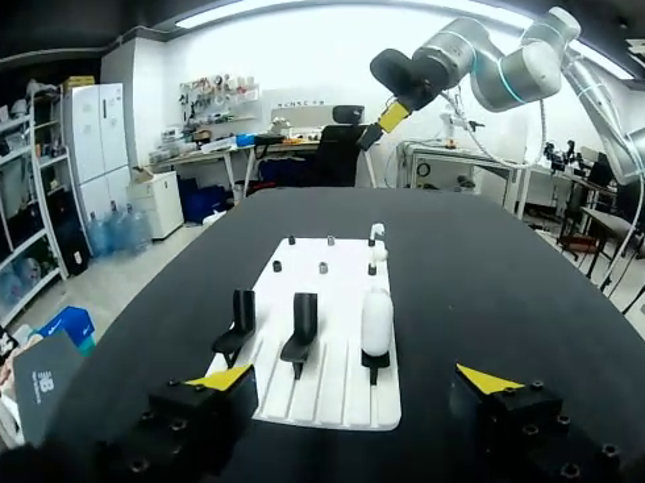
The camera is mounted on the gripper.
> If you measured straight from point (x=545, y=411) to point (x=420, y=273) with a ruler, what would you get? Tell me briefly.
That's roughly 30.2 centimeters.
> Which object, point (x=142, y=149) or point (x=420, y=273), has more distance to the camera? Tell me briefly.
Point (x=142, y=149) lies farther out.
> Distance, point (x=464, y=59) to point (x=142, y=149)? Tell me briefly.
approx 366.3 centimeters
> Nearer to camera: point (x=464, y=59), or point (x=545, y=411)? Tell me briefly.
It looks like point (x=545, y=411) is nearer.
